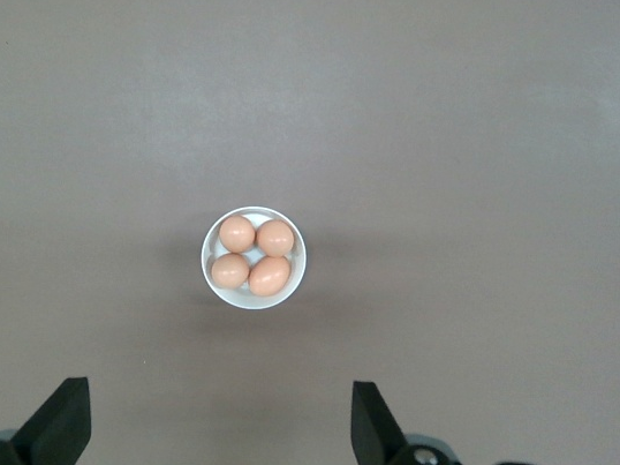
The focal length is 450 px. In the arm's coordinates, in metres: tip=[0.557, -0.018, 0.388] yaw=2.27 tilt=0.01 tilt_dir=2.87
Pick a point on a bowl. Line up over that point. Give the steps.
Bowl: at (240, 298)
Where the gripper would land: (238, 248)
Offset right in the image ≈ 0.000 m
Offset up in the image ≈ -0.062 m
Image right, in the arm's axes = (cos(yaw), sin(yaw)) = (cos(2.27), sin(2.27)) = (-0.644, 0.765)
Image up, in the arm's axes = (-sin(yaw), cos(yaw)) = (-0.765, -0.644)
Move = offset right × image right + offset up × image up = 0.000 × (-0.644, 0.765) + (-0.062) × (-0.765, -0.644) = (0.047, 0.040) m
New position = tip + move = (0.557, -0.018) + (0.047, 0.040) = (0.604, 0.022) m
Distance to move = √(0.047² + 0.040²) = 0.062 m
Already lined up (within 0.02 m)? 0.062 ≥ 0.02, so no
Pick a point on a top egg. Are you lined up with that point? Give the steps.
Top egg: at (236, 232)
Where the gripper would land: (238, 248)
Offset right in the image ≈ -0.002 m
Offset up in the image ≈ 0.018 m
Image right, in the arm's axes = (cos(yaw), sin(yaw)) = (cos(2.27), sin(2.27)) = (-0.644, 0.765)
Image up, in the arm's axes = (-sin(yaw), cos(yaw)) = (-0.765, -0.644)
Move = offset right × image right + offset up × image up = -0.002 × (-0.644, 0.765) + 0.018 × (-0.765, -0.644) = (-0.012, -0.013) m
New position = tip + move = (0.557, -0.018) + (-0.012, -0.013) = (0.545, -0.031) m
Distance to move = √((-0.012)² + (-0.013)²) = 0.018 m
Lined up (within 0.02 m)? 0.018 < 0.02, so yes
